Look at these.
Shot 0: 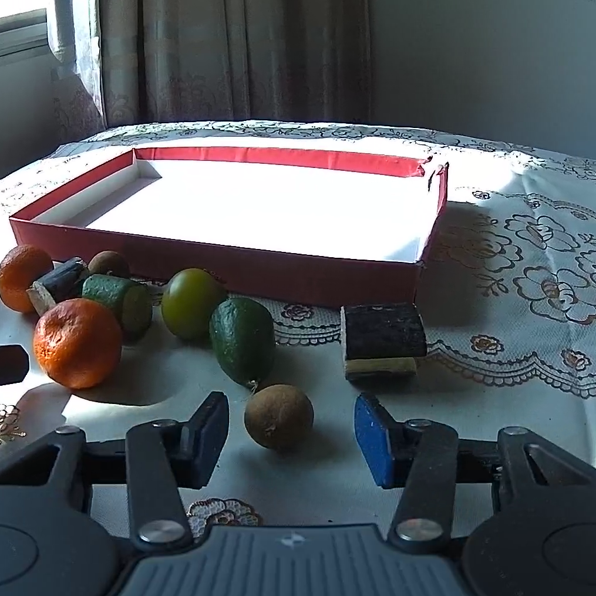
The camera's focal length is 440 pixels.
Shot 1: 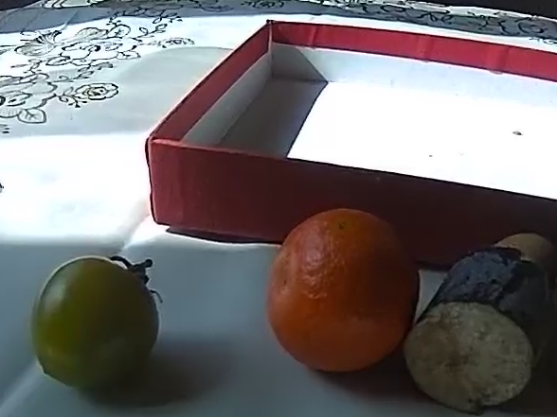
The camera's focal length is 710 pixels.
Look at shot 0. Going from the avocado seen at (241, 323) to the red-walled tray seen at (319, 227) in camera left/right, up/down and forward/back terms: 4.3 centimetres to the right, 6.3 centimetres up and 13.0 centimetres forward.
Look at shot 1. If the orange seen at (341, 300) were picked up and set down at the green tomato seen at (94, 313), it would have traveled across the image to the left.
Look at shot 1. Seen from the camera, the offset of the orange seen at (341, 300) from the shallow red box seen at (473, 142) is 7.1 centimetres to the left, 7.6 centimetres down and 15.0 centimetres back.
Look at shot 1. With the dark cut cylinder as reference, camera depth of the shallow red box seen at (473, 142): farther.
